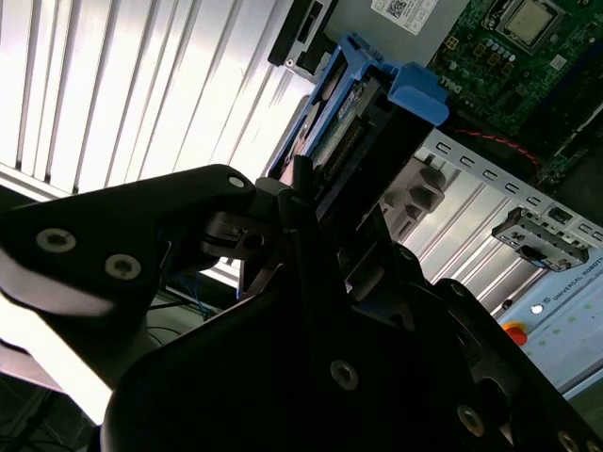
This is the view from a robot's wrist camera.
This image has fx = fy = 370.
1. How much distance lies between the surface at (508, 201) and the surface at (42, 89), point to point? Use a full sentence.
Measured point to point, the surface at (508, 201) and the surface at (42, 89) are 60.1cm apart.
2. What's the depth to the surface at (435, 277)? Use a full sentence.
By my estimate, the surface at (435, 277) is 54.8cm from the camera.
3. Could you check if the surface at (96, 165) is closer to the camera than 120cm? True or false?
true
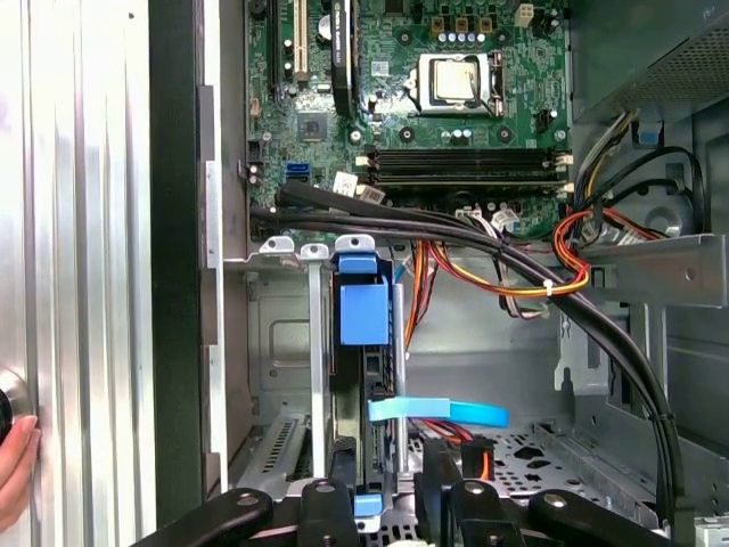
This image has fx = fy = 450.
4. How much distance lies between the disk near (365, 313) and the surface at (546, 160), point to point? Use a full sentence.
Measured point to point, the disk near (365, 313) and the surface at (546, 160) are 21.9cm apart.
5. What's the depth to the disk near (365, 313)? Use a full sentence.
By my estimate, the disk near (365, 313) is 19.6cm from the camera.
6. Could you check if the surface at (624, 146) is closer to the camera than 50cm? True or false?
true
